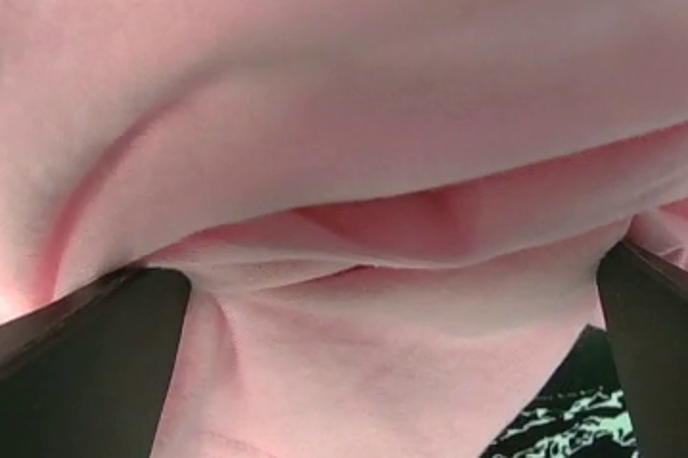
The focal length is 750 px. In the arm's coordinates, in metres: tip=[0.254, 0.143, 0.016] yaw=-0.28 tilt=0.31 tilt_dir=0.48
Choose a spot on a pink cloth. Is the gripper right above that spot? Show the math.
Pink cloth: pixel (347, 4)
Going straight down, the gripper lands at: (381, 253)
Error right in the picture ≈ -0.004 m
Error up in the picture ≈ 0.054 m
Picture right, in the arm's axes = (cos(yaw), sin(yaw)) = (cos(-0.28), sin(-0.28)) = (0.961, -0.276)
Picture up, in the arm's axes = (-sin(yaw), cos(yaw)) = (0.276, 0.961)
Move = error right × picture right + error up × picture up = -0.004 × (0.961, -0.276) + 0.054 × (0.276, 0.961) = (0.011, 0.053) m
New position = tip + move = (0.254, 0.143) + (0.011, 0.053) = (0.265, 0.196) m
Distance to move = √(0.011² + 0.053²) = 0.054 m
Lined up (within 0.02 m)? 0.054 ≥ 0.02, so no
